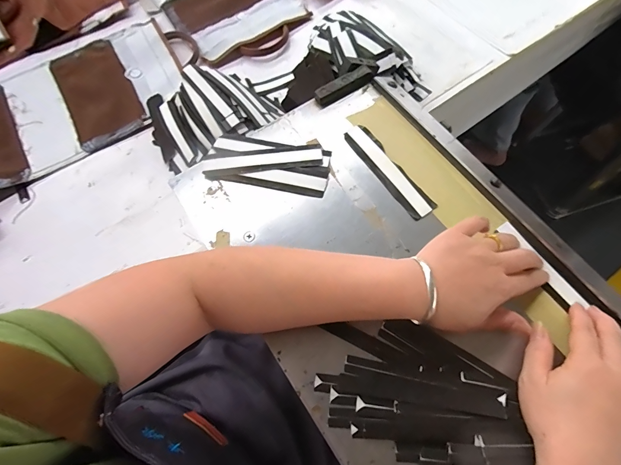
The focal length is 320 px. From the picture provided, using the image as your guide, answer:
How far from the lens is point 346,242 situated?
34.9 cm

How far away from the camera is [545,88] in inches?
40.98

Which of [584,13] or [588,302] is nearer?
[588,302]

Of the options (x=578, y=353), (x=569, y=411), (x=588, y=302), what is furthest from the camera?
(x=588, y=302)

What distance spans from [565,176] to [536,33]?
1067mm

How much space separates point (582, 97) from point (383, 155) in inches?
43.08

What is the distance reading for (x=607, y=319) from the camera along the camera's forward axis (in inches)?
11.11

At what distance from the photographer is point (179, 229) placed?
0.500 metres

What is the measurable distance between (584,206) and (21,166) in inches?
62.94

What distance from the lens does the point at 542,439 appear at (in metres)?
0.230

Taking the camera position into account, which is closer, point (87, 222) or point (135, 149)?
point (87, 222)

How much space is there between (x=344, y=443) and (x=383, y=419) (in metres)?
0.041

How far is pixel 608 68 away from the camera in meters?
0.960

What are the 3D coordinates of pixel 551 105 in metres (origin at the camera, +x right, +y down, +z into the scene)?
(0.818, -0.429, 1.085)

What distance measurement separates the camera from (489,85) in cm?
60.6

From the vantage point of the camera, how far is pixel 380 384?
288mm

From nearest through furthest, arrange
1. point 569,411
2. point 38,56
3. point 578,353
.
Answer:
point 569,411 < point 578,353 < point 38,56

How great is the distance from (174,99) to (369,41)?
33.4 cm

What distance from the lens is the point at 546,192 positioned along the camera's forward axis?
1.450m

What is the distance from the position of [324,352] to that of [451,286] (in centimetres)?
13.3

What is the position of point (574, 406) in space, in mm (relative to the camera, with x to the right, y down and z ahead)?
(196, 130, 230)

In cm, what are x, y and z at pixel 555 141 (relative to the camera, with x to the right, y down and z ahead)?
(98.2, -36.4, 127.9)

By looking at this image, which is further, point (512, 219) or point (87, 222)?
point (87, 222)
